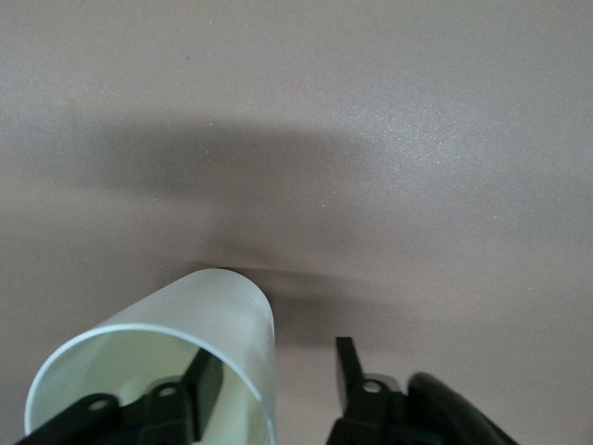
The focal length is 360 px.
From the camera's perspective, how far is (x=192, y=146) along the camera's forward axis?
0.548ft

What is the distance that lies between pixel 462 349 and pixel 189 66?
0.621 ft

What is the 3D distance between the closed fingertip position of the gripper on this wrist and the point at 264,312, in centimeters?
2.0

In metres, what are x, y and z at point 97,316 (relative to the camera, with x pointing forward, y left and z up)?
(0.185, 0.105, -0.048)

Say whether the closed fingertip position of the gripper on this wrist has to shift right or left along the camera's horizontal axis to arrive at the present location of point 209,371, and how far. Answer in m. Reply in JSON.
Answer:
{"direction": "left", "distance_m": 0.024}

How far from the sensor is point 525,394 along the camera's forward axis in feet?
0.601

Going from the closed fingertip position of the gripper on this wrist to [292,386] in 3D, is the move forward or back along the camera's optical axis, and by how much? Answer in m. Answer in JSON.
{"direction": "forward", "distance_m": 0.024}

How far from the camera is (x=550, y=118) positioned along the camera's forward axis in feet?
0.517

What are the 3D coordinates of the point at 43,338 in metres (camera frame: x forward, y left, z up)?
(0.189, 0.136, -0.061)

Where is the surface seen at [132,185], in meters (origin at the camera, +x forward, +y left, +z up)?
(0.172, 0.080, 0.018)

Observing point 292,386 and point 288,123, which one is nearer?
point 288,123

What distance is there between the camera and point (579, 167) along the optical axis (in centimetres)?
16.1

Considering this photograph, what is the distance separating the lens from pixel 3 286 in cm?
18.4

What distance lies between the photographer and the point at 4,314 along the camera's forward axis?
187mm

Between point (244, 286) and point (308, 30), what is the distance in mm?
117

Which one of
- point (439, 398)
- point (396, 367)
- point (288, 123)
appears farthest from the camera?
point (396, 367)

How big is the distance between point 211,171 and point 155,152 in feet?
0.092

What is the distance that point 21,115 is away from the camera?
16.8 centimetres

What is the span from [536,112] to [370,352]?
13.7 centimetres

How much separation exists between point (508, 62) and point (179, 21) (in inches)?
5.71

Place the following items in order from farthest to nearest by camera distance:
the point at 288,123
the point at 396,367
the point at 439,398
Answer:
the point at 396,367
the point at 288,123
the point at 439,398

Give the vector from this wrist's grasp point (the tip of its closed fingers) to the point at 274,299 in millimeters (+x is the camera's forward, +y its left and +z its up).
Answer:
(16, 1, 22)

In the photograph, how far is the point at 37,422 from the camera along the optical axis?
0.109m

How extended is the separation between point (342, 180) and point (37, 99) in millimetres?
147

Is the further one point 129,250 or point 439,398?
point 129,250

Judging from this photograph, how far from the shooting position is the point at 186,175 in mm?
170

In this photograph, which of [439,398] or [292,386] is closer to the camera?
[439,398]
